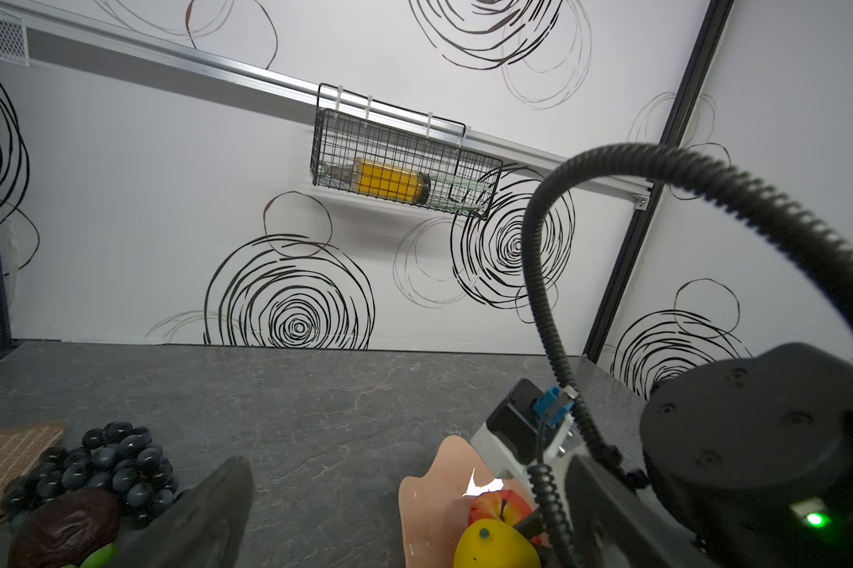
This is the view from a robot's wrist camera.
### In a straight line, how far is the yellow lemon at column 496, row 549 from the fingertips?
191 millimeters

